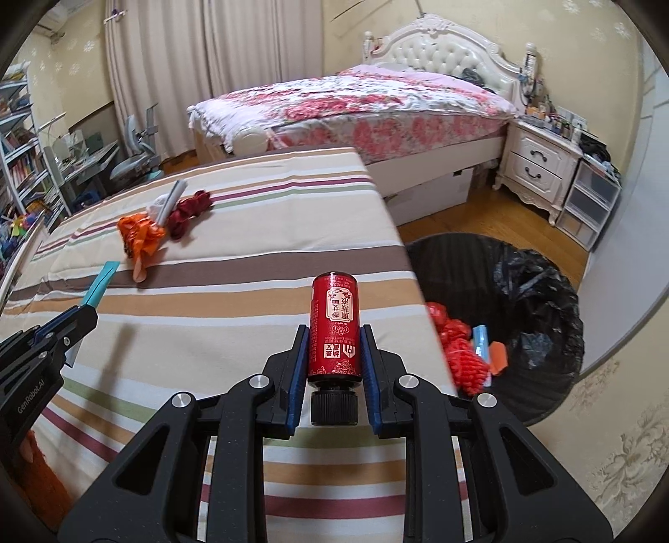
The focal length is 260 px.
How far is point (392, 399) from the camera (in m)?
0.07
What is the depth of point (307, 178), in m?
0.31
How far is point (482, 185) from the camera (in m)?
1.52
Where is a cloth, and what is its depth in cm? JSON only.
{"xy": [224, 300], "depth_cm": 17.9}
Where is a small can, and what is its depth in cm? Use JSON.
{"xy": [333, 374], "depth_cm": 9.6}
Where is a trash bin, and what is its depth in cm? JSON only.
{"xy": [498, 285], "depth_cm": 30.4}
